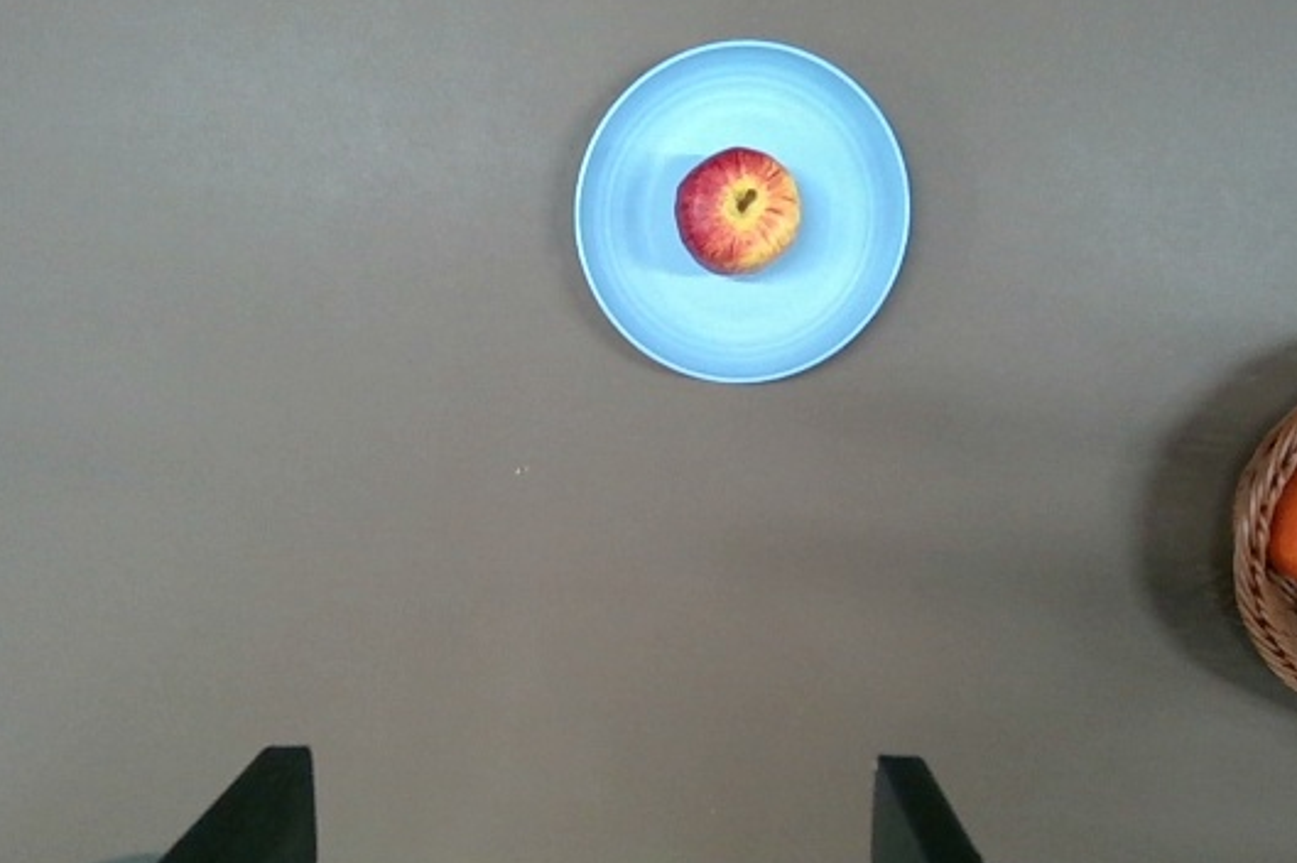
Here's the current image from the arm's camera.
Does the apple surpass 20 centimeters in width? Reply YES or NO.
NO
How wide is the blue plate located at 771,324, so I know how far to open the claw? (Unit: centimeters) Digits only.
19.8
